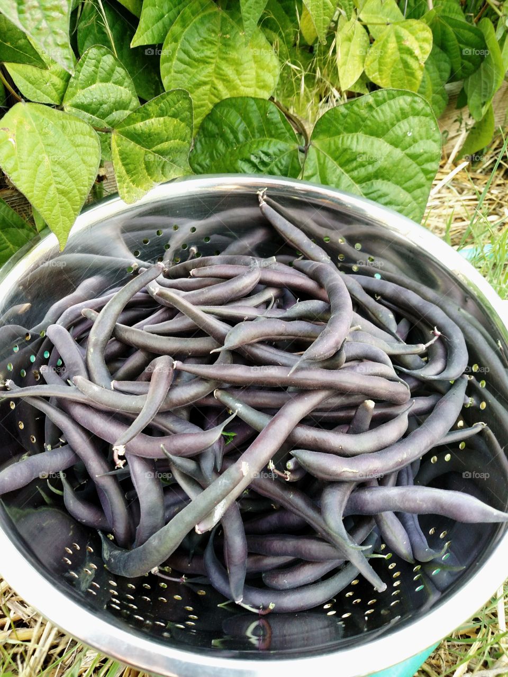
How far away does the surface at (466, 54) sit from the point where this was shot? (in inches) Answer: About 29 in
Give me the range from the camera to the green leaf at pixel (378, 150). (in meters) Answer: About 0.59 m
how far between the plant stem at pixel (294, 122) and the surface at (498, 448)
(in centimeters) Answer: About 34 cm
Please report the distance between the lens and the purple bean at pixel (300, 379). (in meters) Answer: About 0.45 m
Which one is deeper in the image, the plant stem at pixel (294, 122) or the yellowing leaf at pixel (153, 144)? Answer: The plant stem
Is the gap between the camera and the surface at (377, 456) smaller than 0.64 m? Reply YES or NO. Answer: YES
